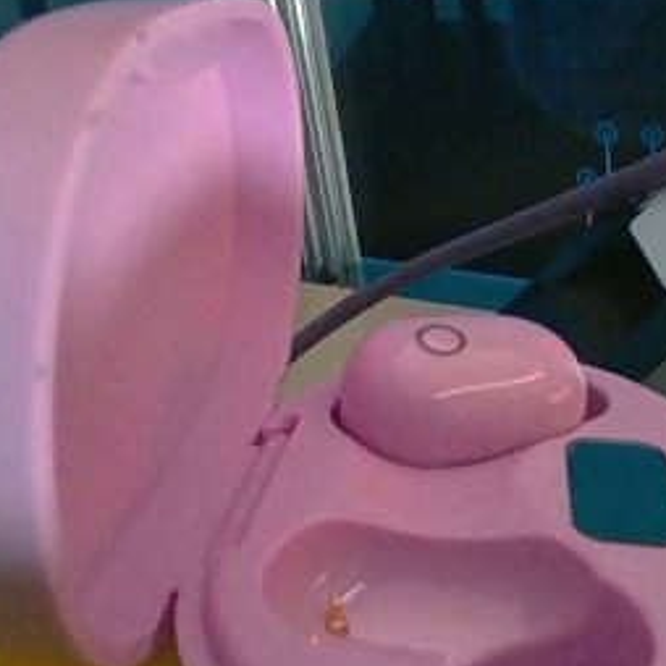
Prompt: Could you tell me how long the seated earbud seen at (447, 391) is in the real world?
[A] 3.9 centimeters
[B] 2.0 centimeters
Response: [B]

